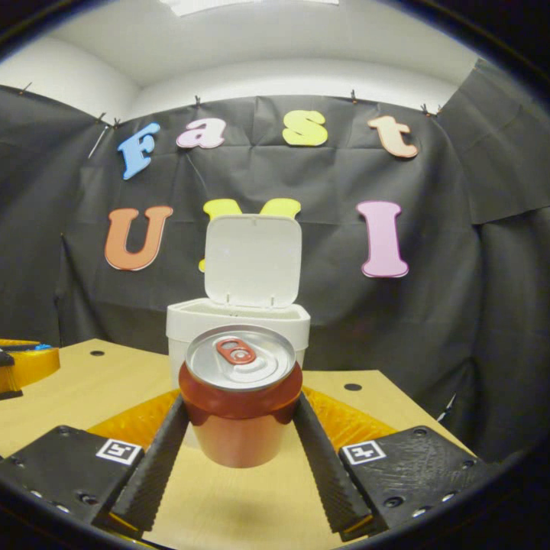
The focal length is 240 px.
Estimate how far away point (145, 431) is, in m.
0.085
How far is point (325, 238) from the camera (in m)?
0.790
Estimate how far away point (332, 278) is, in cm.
77.1
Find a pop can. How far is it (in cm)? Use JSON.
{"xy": [240, 375], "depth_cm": 10.8}
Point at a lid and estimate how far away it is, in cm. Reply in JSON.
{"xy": [253, 241], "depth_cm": 48.1}
